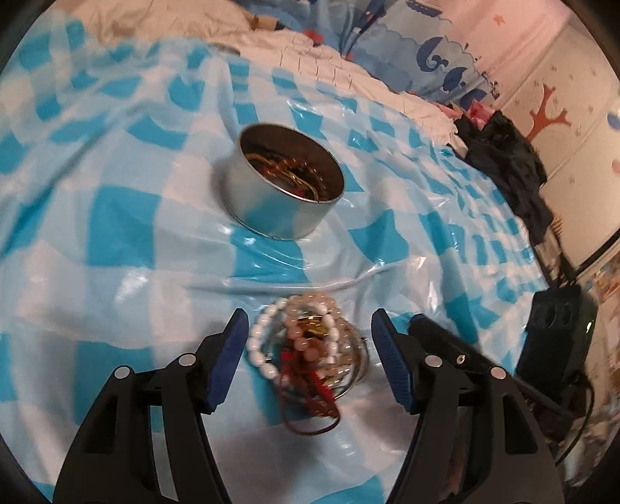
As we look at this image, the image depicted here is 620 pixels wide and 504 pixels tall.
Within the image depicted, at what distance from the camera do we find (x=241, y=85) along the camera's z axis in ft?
1.06

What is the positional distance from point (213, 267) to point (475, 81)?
159.7cm

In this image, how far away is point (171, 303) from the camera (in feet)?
0.42

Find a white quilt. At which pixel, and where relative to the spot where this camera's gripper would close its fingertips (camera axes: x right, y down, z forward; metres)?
(329, 58), offset (0.080, -0.736, 0.518)

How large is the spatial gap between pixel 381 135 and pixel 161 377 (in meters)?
0.50

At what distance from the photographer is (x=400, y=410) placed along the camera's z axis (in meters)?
0.14

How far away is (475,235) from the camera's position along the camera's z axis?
0.35 metres

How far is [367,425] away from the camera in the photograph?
0.12 m

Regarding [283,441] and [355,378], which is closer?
[283,441]

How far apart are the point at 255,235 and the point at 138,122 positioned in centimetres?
15.6

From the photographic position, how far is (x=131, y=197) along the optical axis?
0.12 meters

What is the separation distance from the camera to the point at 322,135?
0.32m

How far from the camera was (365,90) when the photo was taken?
0.59 m

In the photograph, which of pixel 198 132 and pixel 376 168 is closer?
pixel 198 132

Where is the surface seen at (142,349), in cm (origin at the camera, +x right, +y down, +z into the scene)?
(-9.5, 5.5, 10.5)

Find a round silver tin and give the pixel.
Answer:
(285, 182)

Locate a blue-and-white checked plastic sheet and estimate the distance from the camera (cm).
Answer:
(116, 232), 12.0 cm

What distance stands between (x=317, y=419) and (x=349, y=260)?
125mm

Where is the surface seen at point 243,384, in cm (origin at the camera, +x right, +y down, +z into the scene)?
(-3.6, 7.3, 11.5)

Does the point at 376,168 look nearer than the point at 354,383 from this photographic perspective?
No
